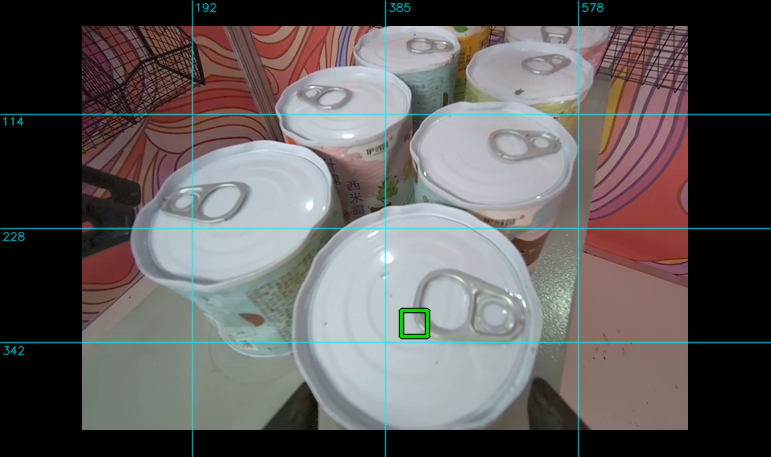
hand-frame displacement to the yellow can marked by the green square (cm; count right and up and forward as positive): +0.0, +2.0, +0.8
